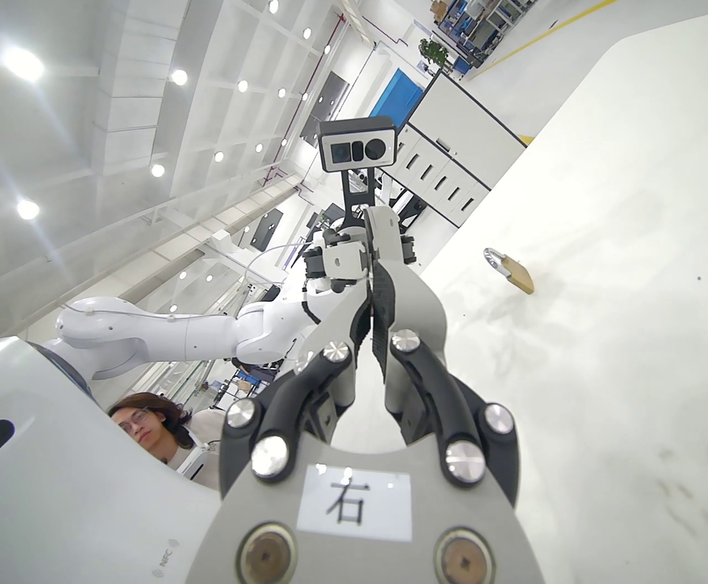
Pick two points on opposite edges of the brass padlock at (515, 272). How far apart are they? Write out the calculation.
Actual size ≈ 6.7 cm
Endpoints: (487, 248), (534, 289)
Apparent size = √((534 - 487)² + (289 - 248)²) = 62 px
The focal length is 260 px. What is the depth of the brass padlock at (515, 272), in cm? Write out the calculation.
Distance from the camera = focal length × actual size / apparent size = 260 × 6.7 / 62 = 28.1 cm
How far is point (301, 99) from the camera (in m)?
5.750
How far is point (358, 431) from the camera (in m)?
0.511
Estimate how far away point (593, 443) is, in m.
0.167
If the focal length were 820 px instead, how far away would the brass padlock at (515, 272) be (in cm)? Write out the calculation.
Distance from the camera = focal length × actual size / apparent size = 820 × 6.7 / 62 = 88.6 cm
